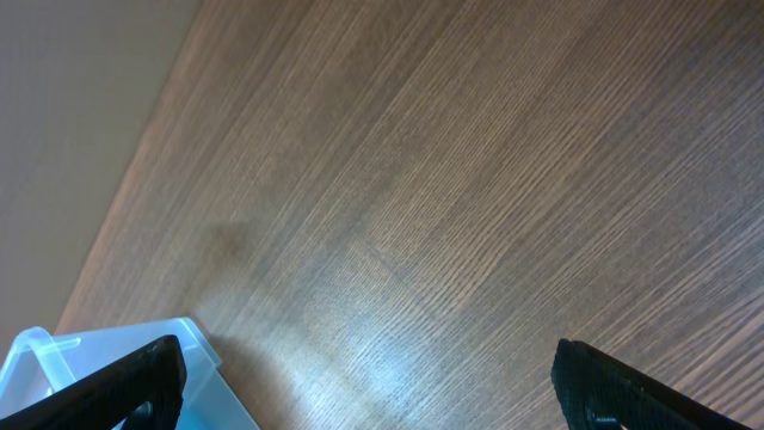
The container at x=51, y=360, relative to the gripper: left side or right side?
Left
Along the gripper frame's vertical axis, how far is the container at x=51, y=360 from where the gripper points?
146 millimeters down
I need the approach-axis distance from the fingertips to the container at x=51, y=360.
140 millimeters
